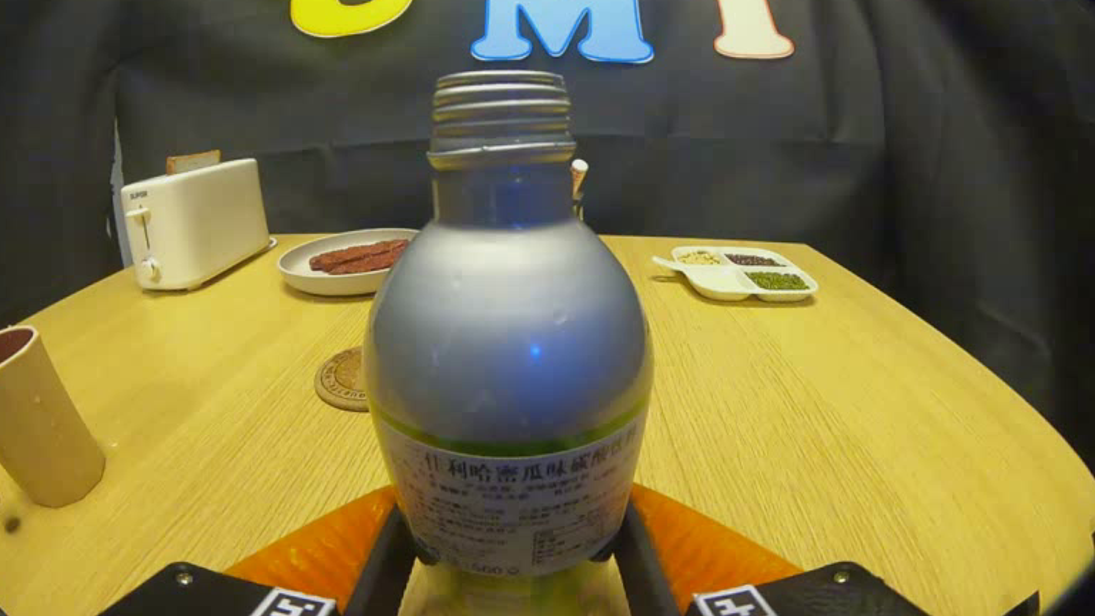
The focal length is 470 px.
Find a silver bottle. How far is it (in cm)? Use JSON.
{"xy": [504, 345], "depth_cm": 8.1}
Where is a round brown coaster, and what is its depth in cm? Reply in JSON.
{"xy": [340, 377], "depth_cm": 32.2}
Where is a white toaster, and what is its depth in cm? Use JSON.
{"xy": [194, 210], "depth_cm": 49.5}
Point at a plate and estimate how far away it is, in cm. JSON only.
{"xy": [308, 281], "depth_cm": 45.6}
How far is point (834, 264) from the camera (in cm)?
52.5
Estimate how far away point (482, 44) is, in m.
0.72
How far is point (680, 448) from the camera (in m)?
0.25
